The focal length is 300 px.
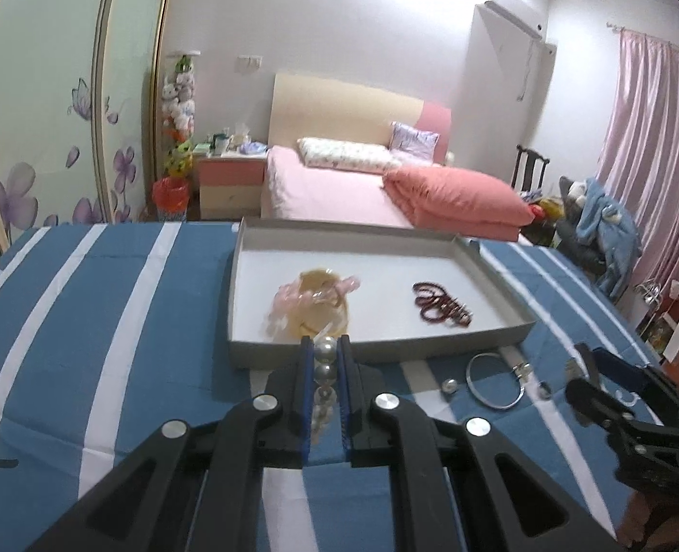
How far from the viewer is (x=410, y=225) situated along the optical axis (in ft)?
4.334

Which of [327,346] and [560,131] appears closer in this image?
[327,346]

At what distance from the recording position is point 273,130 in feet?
6.249

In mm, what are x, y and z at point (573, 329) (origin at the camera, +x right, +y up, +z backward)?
(368, -84, -352)

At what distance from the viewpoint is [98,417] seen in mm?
146

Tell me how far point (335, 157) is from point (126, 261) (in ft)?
5.356

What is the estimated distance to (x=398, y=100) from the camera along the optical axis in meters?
1.991

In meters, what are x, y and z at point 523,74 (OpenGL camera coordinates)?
(1.924, 2.036, -2.061)

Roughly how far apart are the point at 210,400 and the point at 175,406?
1.12 inches

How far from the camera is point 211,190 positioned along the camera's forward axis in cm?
178.0

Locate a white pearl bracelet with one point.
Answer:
(325, 372)

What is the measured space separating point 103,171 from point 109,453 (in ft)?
4.876

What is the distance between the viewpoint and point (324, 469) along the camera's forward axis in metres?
0.168

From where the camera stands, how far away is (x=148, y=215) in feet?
5.808

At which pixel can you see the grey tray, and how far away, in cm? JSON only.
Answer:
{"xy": [374, 349], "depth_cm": 23.5}

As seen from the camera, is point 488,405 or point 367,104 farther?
point 367,104

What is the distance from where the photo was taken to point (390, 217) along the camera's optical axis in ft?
4.400

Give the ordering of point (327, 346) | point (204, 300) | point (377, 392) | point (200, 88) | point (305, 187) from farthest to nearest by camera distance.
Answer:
point (200, 88) → point (305, 187) → point (204, 300) → point (327, 346) → point (377, 392)

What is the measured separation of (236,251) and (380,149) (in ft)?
6.613
